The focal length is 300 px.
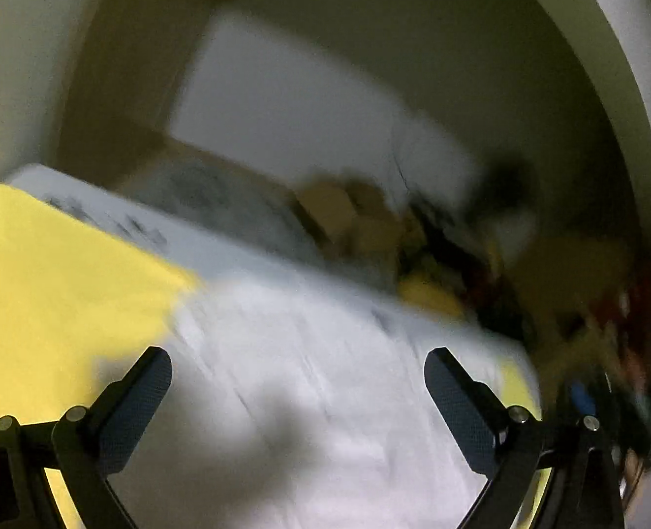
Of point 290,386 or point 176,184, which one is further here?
point 176,184

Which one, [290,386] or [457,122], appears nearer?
[290,386]

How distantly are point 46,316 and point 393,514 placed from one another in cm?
45.1

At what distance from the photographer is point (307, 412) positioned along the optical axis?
0.979ft

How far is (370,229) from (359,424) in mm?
1129

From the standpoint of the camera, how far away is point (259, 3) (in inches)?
47.26

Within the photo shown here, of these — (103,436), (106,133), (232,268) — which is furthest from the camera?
(106,133)

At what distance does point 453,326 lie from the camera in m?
0.759

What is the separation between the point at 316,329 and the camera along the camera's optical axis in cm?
37.6

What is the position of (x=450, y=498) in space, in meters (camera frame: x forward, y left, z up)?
(0.281, -0.169, -0.297)

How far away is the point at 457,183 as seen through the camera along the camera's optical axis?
6.324 ft

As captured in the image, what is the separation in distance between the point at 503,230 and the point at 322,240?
1.665m

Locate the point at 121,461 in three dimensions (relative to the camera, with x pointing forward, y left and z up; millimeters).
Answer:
(62, 60, -60)

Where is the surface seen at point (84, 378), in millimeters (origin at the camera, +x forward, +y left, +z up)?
(217, 236, -115)

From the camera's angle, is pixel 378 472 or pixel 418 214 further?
pixel 418 214

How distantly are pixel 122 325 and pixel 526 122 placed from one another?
2428mm

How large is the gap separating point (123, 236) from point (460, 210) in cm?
212.0

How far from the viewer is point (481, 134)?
1.723 meters

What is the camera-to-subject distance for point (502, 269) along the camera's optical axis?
6.111 ft

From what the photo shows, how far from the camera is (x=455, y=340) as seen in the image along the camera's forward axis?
0.706 metres

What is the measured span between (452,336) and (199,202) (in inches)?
46.20

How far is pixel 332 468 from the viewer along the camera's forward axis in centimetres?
26.6

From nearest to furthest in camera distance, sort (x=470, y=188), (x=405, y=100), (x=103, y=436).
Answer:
(x=103, y=436) → (x=405, y=100) → (x=470, y=188)
